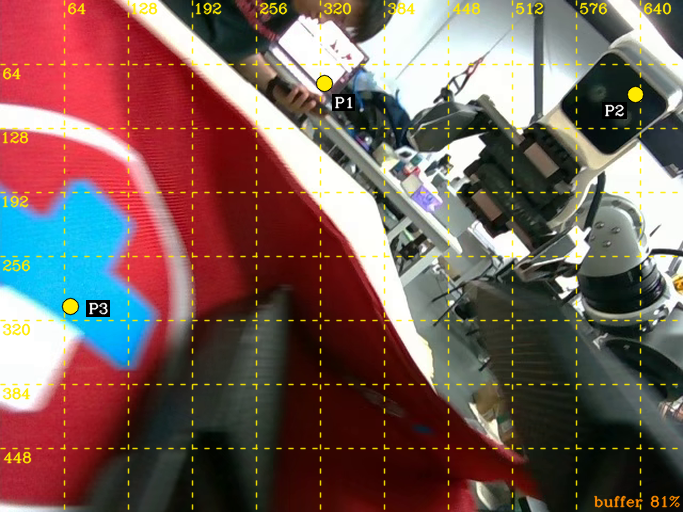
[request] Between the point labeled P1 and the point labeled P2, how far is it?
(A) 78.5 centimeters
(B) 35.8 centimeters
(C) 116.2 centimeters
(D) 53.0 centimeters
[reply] (C) 116.2 centimeters
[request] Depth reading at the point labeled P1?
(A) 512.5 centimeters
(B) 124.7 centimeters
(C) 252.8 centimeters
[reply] (B) 124.7 centimeters
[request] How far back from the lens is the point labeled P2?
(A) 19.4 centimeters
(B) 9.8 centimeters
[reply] (A) 19.4 centimeters
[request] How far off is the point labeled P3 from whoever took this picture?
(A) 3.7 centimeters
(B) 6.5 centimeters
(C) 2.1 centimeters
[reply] (B) 6.5 centimeters
